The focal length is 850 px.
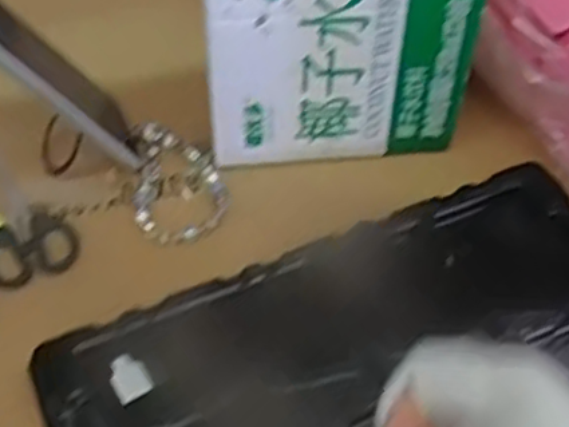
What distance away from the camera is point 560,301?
1.790 ft

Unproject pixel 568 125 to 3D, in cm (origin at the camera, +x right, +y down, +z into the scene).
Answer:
(20.8, -6.5, 61.7)

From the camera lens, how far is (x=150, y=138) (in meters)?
0.65

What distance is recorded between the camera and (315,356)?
0.53 metres

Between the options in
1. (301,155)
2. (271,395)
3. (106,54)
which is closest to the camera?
(271,395)

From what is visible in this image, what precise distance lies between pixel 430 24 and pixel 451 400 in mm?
277

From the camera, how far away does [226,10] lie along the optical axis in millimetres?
525

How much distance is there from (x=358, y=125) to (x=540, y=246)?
155 mm

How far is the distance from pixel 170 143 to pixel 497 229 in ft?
0.81

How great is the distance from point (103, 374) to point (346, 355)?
0.15m

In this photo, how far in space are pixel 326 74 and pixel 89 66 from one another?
10.41 inches

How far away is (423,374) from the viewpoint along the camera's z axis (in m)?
0.38

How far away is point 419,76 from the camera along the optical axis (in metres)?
0.59

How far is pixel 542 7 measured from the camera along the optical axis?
2.004 feet

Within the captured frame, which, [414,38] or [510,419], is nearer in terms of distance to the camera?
[510,419]

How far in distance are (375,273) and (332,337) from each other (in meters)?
0.05

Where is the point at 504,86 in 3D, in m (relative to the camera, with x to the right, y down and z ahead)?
(0.167, -0.097, 0.641)

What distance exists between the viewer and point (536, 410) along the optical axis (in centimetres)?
36.1

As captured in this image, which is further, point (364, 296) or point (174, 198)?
point (174, 198)

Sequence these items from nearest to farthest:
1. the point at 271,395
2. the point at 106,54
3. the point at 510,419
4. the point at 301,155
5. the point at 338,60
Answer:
the point at 510,419 → the point at 271,395 → the point at 338,60 → the point at 301,155 → the point at 106,54

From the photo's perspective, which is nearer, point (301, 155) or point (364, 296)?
point (364, 296)

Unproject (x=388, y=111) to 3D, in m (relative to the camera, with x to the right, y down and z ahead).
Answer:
(0.076, -0.074, 0.613)

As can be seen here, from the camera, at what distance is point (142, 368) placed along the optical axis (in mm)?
519
